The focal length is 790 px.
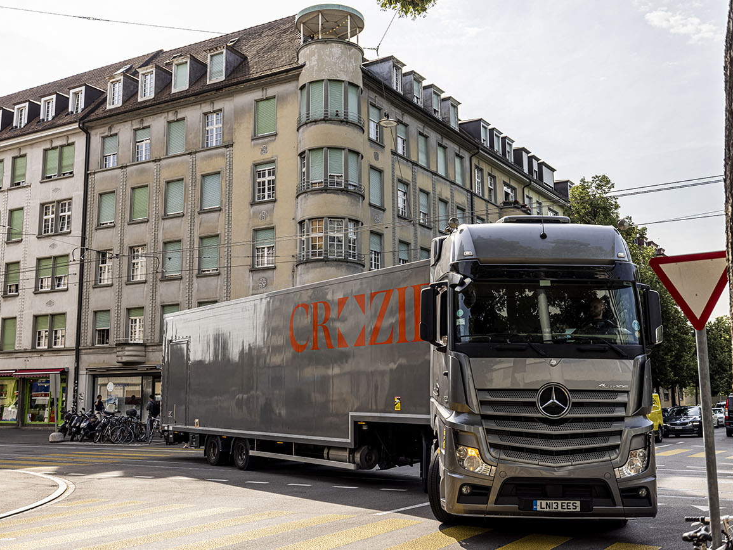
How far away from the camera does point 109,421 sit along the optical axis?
30.2m

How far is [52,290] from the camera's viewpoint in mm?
40162

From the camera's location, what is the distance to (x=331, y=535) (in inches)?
343

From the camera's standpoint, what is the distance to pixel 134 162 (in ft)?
127

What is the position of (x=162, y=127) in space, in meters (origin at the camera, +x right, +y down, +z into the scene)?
(-9.73, -7.05, 37.74)

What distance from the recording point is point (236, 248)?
34.3 m

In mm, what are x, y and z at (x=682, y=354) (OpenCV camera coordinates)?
(16834, 4254, 41865)

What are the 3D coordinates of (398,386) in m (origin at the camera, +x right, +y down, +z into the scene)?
(0.49, 1.69, 12.01)

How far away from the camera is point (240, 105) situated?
3530cm

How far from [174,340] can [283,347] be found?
5.44m

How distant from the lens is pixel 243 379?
1619 cm

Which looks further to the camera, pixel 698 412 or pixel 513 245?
pixel 698 412

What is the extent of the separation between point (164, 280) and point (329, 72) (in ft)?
40.1

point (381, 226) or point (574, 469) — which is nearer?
point (574, 469)

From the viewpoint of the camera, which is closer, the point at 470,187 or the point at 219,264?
the point at 219,264

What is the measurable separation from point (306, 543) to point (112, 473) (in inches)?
408

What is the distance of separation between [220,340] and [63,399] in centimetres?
2488

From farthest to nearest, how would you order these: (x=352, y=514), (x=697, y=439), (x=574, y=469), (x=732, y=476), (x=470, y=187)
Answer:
(x=470, y=187) > (x=697, y=439) > (x=732, y=476) > (x=352, y=514) > (x=574, y=469)

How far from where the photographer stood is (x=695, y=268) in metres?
6.42

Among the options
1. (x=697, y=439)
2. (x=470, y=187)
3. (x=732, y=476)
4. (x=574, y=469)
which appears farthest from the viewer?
(x=470, y=187)

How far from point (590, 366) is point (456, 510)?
199cm

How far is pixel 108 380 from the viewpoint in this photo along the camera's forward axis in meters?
37.3

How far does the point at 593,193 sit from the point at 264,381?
25314 millimetres
